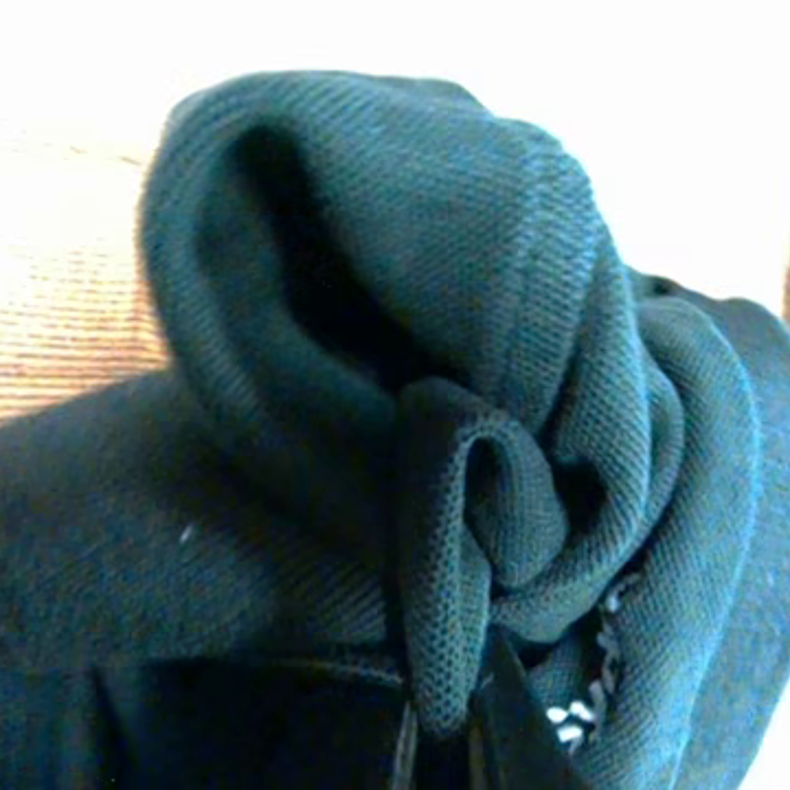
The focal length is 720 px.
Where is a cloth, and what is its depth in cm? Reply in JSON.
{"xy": [470, 429], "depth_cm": 9.2}
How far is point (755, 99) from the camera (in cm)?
49.4
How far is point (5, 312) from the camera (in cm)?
15.8
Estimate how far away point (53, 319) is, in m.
0.165
